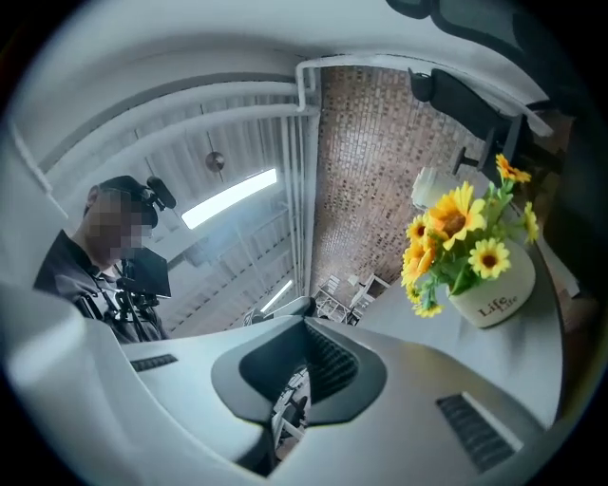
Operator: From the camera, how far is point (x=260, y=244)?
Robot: ~117.4 inches
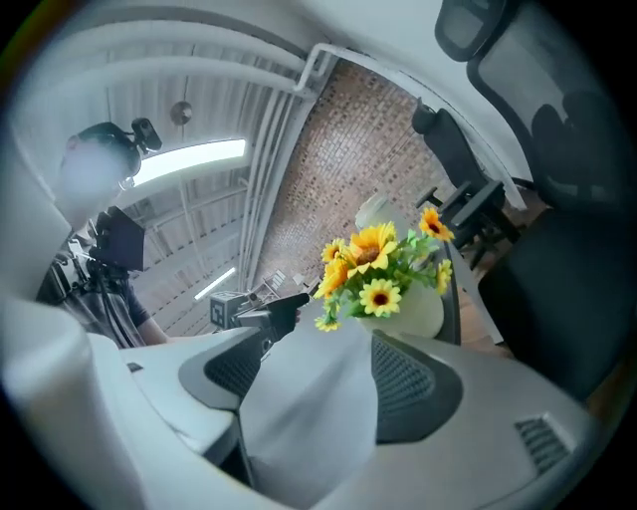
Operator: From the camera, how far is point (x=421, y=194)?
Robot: ~52.7 inches
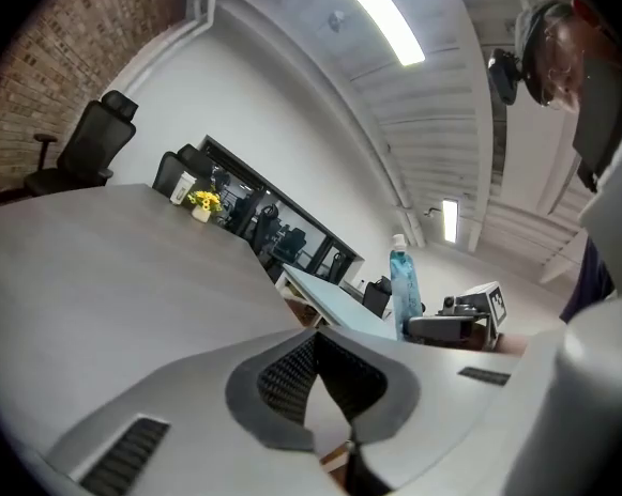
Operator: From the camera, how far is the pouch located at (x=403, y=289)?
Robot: ~7.1 inches
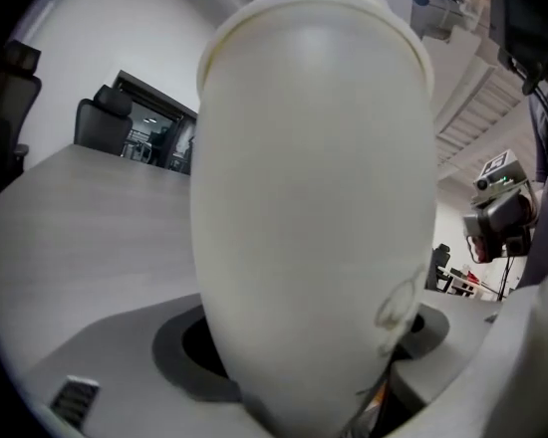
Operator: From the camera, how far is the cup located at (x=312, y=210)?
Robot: ~2.3 inches
